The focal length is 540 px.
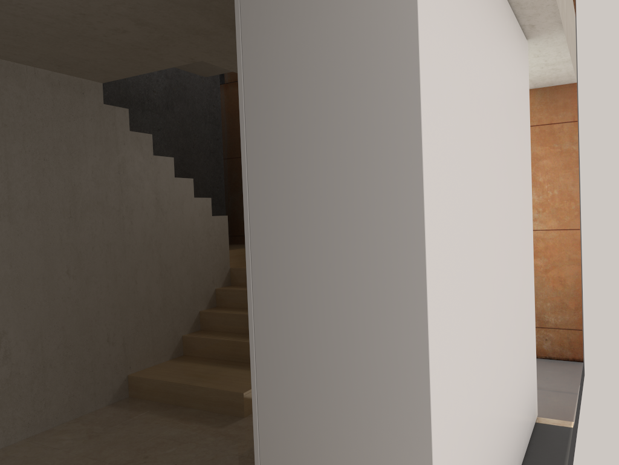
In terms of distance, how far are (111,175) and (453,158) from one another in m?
3.22

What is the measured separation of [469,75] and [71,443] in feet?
10.7

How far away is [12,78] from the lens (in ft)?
11.6

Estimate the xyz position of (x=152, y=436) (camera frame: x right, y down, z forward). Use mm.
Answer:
(-1033, 1339, 3530)

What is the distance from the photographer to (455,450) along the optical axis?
1688 mm

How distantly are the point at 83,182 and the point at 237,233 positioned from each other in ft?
9.32

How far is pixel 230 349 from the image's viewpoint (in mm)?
4639

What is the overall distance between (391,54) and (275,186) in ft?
1.71

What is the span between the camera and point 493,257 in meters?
2.31

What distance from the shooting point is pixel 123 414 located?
395cm

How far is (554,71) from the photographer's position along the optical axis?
14.4ft

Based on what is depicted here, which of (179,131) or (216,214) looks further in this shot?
(216,214)

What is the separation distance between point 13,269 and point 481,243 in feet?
9.80

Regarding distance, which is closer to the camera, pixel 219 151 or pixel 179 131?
pixel 179 131

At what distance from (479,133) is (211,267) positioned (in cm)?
365

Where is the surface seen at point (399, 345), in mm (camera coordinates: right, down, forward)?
(252, 316, 1505)

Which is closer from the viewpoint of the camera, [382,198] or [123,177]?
[382,198]

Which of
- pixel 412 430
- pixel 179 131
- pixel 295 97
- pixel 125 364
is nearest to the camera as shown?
pixel 412 430

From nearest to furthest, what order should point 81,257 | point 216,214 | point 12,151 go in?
1. point 12,151
2. point 81,257
3. point 216,214

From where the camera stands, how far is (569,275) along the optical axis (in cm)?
491

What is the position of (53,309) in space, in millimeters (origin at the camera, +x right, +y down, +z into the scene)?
(-1800, 542, 3768)

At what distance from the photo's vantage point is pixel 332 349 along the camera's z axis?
1.61 metres

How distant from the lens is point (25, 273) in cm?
359
